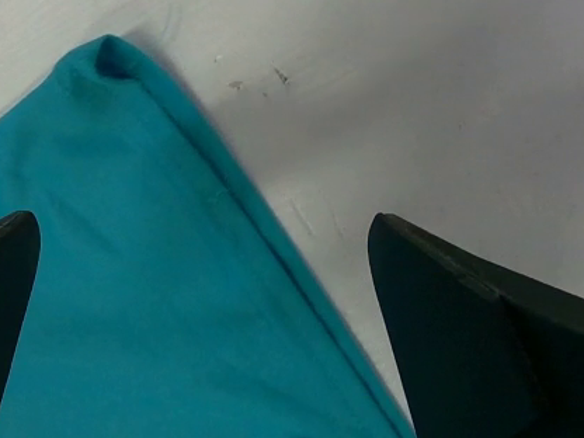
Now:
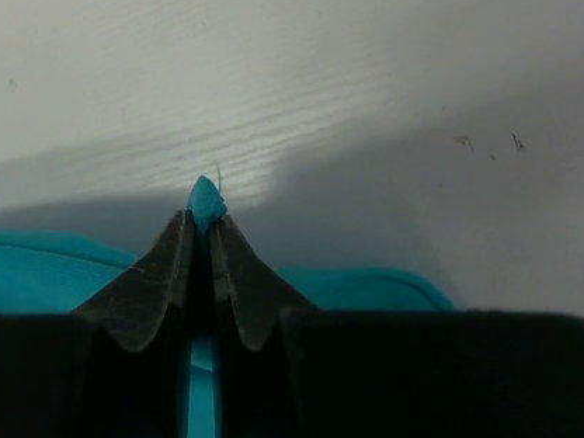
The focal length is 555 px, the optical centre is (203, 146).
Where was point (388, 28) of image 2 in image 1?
[148, 3]
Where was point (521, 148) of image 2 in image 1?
[282, 84]
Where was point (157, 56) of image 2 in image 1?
out of view
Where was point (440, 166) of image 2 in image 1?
[220, 116]
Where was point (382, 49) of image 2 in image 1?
[148, 23]
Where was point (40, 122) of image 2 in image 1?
out of view
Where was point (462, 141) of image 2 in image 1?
[233, 89]
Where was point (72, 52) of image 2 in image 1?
out of view
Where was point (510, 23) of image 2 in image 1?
out of view
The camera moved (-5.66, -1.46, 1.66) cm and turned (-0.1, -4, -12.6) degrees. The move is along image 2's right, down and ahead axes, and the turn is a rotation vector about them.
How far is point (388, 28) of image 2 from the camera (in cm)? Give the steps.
In image 1: (148, 3)
Lens distortion: small
Without the rotation = (148, 3) rotated by (0.1, 4, 12.6) degrees = (219, -2)
Parallax in x = 219 − 388 = -169 px
Pixels from centre = 219 − 203 = 16 px
Depth = (focal length × move right − pixels from centre × move ahead) / parallax = (555 × (-5.66) − 16 × 1.66) / (-169) = (-3141.3 − 26.56) / (-169) = -3167.86 / (-169) = 18.7 cm
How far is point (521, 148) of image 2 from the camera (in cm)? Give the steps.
In image 1: (282, 84)
Lens distortion: small
Without the rotation = (282, 84) rotated by (0.1, 4, 12.6) degrees = (334, 105)
Parallax in x = 334 − 521 = -187 px
Pixels from centre = 334 − 203 = 131 px
Depth = (focal length × move right − pixels from centre × move ahead) / parallax = (555 × (-5.66) − 131 × 1.66) / (-187) = (-3141.3 − 217.46) / (-187) = -3358.76 / (-187) = 18.0 cm
